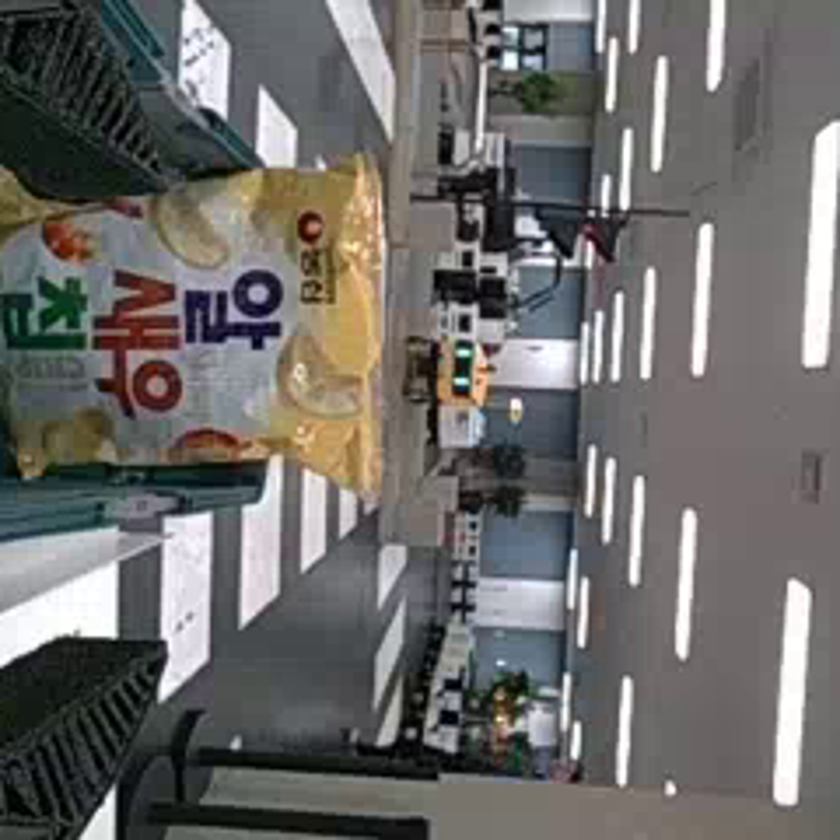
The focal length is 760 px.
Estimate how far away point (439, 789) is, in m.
2.896
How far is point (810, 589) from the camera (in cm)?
391.7
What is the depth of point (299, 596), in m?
4.075
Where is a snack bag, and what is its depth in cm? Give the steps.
Position in the image: (176, 306)
Edge pixels: (176, 190), (176, 463)
Apparent size = 463 - 190 = 273 px
Real size ≈ 15.0 cm
Distance from the camera = focal length × real size / apparent size = 760 × 15.0 / 273 = 41.8 cm
